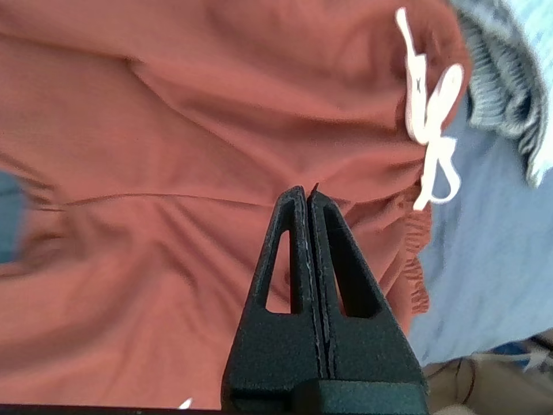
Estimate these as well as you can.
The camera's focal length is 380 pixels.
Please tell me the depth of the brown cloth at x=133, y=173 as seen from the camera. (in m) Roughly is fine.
0.25 meters
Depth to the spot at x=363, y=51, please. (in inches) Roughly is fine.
12 inches
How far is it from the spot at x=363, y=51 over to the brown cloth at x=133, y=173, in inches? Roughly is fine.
8 inches
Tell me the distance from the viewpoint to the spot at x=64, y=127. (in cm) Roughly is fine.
23 centimeters
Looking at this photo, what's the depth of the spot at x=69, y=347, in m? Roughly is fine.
0.25 meters
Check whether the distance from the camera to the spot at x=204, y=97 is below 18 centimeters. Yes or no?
no
